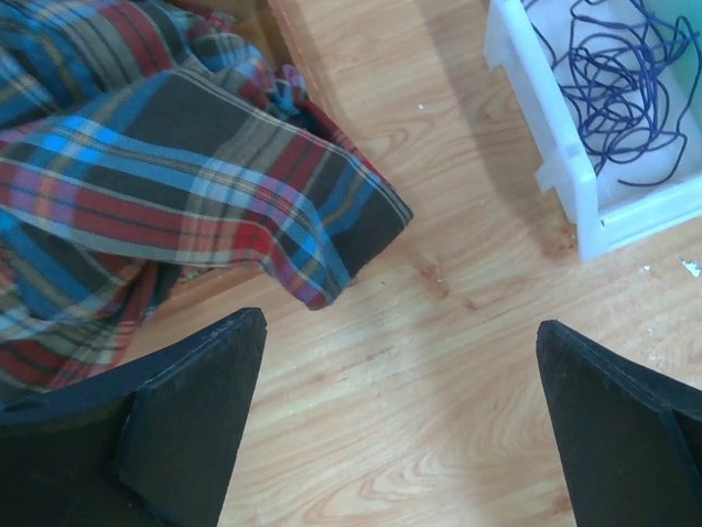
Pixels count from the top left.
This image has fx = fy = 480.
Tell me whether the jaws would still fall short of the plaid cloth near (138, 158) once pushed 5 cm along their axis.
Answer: Yes.
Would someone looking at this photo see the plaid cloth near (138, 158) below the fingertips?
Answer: No.
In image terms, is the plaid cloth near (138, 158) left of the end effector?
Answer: Yes.
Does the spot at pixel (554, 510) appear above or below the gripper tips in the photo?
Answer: Below.
